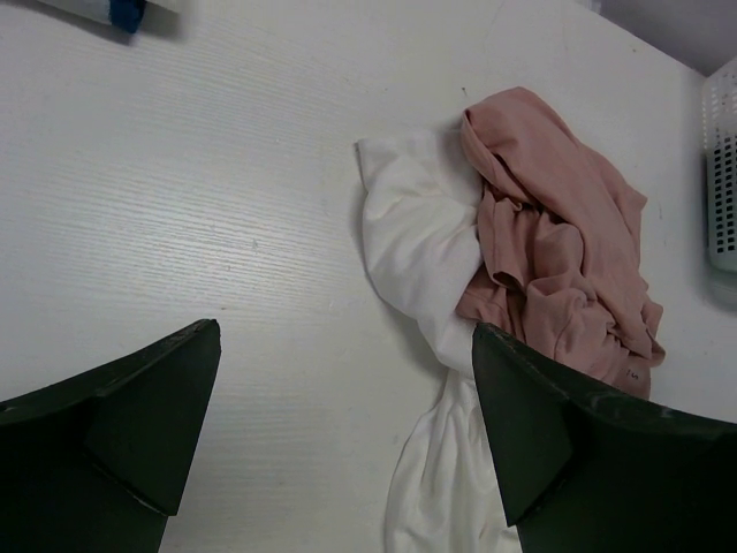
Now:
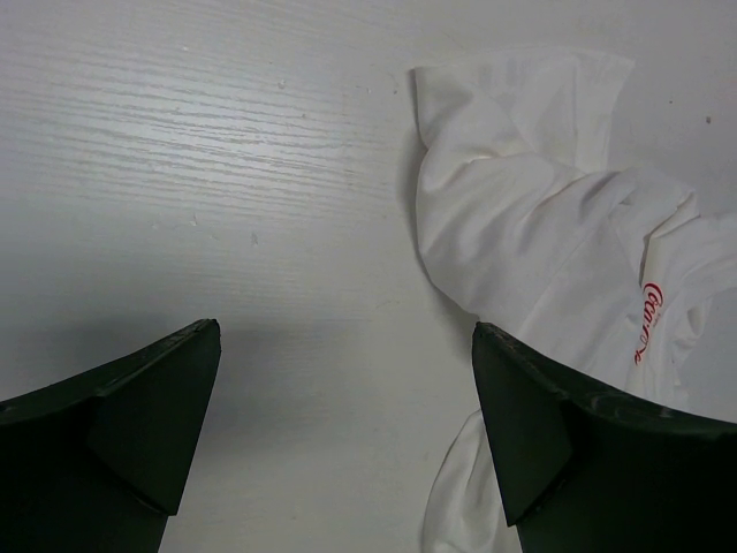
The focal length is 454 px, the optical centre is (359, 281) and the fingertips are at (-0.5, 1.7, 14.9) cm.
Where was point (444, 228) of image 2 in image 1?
[384, 250]
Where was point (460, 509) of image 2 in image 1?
[416, 499]
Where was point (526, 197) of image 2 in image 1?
[444, 227]
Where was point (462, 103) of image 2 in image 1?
[391, 159]
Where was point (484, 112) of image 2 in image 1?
[408, 165]
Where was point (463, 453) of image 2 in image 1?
[417, 446]
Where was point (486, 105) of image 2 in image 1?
[410, 161]
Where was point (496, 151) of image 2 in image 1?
[419, 193]
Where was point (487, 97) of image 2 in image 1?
[410, 157]
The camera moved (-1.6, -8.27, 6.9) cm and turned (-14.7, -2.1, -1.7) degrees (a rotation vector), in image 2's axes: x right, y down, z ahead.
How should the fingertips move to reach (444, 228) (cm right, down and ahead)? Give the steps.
Same point in image 1: (384, 250)
Lens distortion: small
With the camera's turn undone = (384, 250) rotated by (14.7, 2.1, 1.7) degrees = (405, 129)
Disparity in y = 129 - 228 = -99 px
Pixels from centre = 129 - 281 = -152 px
Depth = (focal length × move down - pixels from centre × move ahead) / disparity = (454 × (-8.27) - (-152) × 6.9) / (-99) = (-3754.58 - (-1048.8)) / (-99) = -2705.78 / (-99) = 27.3 cm
Right of the camera = (x - centre x) × depth / focal length = (444 - 359) × 27.3 / 454 = 5.1 cm
Down from the camera = (y - centre y) × depth / focal length = (228 - 281) × 27.3 / 454 = -3.2 cm
Offset = (right, down, depth) - fingertips = (5.1, -3.2, 27.3) - (-0.5, 1.7, 14.9) = (5.6, -4.9, 12.4) cm
Between the fingers? no
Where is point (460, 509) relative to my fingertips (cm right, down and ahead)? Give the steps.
Same point in image 1: (416, 499)
Lens distortion: small
With the camera's turn undone = (416, 499) rotated by (14.7, 2.1, 1.7) degrees = (423, 371)
Disparity in y = 371 - 509 = -138 px
Pixels from centre = 371 - 281 = 90 px
Depth = (focal length × move down - pixels from centre × move ahead) / disparity = (454 × (-8.27) - 90 × 6.9) / (-138) = (-3754.58 - 621) / (-138) = -4375.58 / (-138) = 31.7 cm
Right of the camera ≈ 7.1 cm
Down from the camera ≈ 16.1 cm
Offset = (right, down, depth) - fingertips = (7.1, 16.1, 31.7) - (-0.5, 1.7, 14.9) = (7.6, 14.4, 16.8) cm
Between the fingers? no
